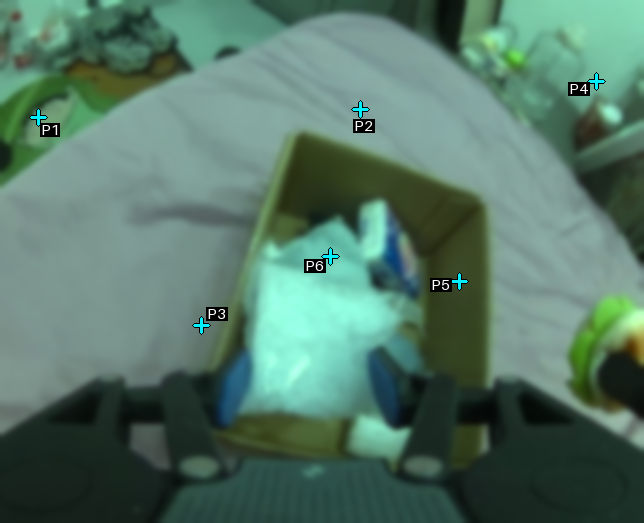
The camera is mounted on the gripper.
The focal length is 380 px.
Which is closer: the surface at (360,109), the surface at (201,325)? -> surface at (201,325)
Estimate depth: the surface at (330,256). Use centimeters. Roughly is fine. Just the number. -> 23
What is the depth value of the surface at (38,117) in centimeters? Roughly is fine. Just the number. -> 73
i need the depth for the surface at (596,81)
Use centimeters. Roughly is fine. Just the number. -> 75
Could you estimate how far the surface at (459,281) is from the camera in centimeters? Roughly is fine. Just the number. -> 27
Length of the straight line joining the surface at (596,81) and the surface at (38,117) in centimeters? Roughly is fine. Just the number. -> 148
